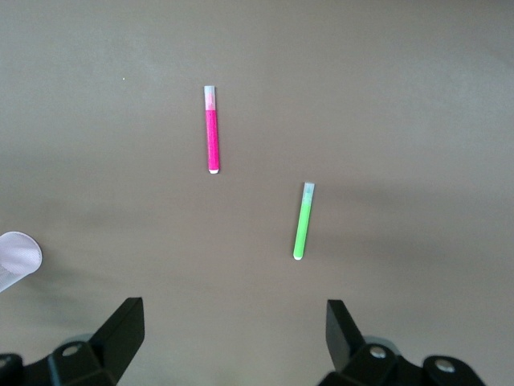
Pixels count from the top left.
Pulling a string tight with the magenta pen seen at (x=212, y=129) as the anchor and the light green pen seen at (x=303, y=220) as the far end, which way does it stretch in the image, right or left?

right

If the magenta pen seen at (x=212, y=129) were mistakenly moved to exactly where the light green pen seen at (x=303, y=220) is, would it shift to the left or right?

right

